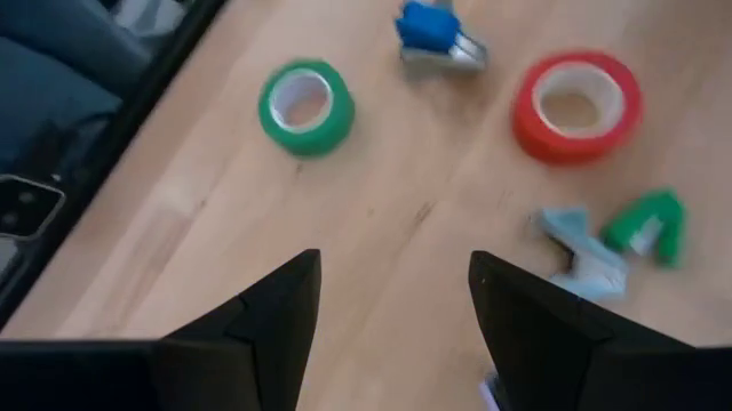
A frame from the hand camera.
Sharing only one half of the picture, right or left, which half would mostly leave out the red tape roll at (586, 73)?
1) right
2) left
2
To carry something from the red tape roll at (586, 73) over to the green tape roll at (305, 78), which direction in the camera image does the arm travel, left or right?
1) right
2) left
2
